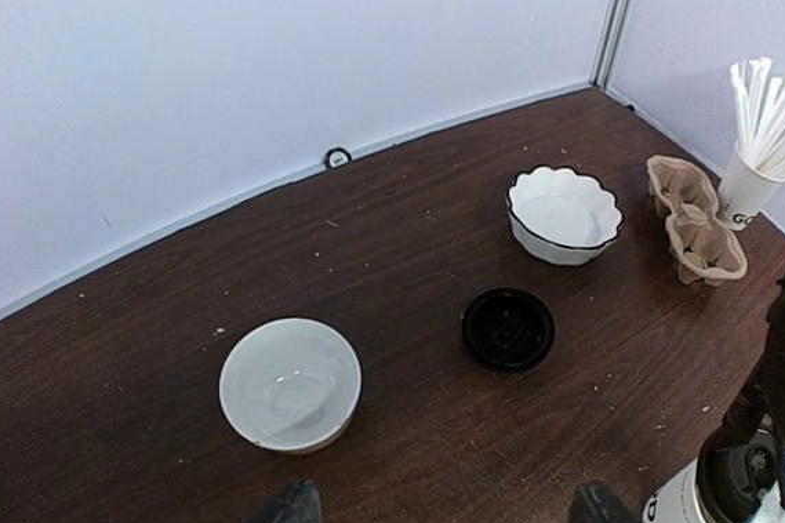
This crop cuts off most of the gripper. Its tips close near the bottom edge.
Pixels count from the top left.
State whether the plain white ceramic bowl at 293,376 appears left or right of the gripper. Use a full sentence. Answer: To bring the tool in line with the plain white ceramic bowl at 293,376, nudge it left.
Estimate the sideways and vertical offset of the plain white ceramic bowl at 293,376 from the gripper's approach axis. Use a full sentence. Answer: To line the gripper up with the plain white ceramic bowl at 293,376 in its own frame, it should move 13.5 centimeters to the left and 16.3 centimeters down.
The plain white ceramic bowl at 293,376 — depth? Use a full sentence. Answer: The plain white ceramic bowl at 293,376 sits 39.1 centimeters from the camera.
